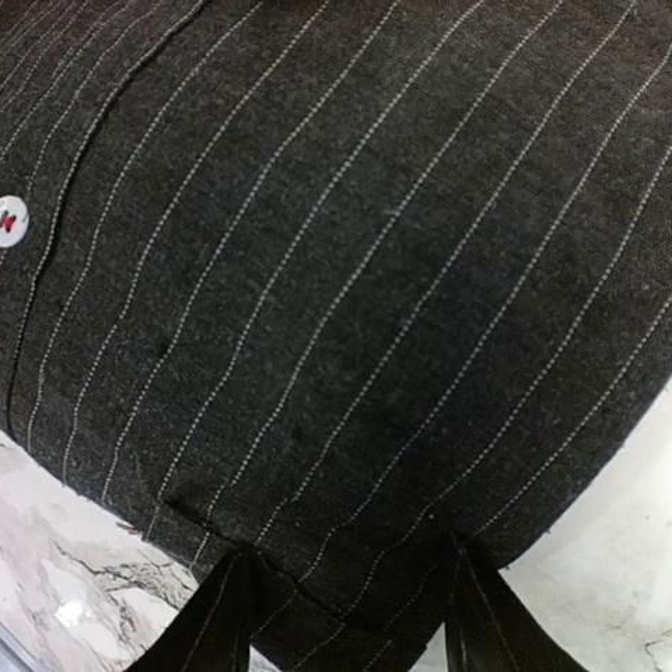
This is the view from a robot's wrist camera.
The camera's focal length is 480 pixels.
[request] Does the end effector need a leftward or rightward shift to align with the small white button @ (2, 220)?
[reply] left
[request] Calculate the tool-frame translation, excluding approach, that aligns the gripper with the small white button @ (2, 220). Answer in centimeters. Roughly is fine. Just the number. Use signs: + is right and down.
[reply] -9, -7
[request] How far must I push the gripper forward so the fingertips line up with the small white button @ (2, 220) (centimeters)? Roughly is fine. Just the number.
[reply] 5
